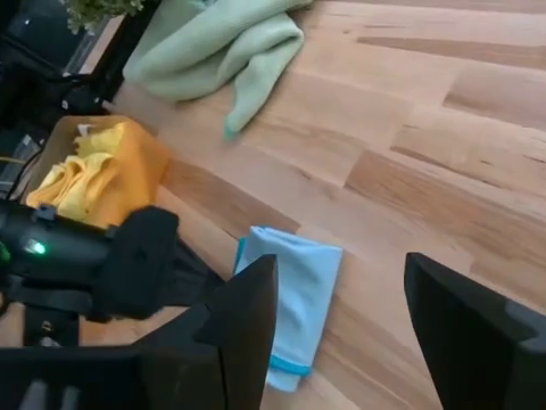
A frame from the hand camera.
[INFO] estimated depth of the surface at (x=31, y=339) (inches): 9.5
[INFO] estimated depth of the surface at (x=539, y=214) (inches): 8.6
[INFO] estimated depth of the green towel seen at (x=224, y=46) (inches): 17.6
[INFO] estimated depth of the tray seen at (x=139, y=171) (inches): 18.0
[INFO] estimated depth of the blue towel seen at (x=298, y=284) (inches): 11.0
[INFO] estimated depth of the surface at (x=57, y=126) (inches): 22.0
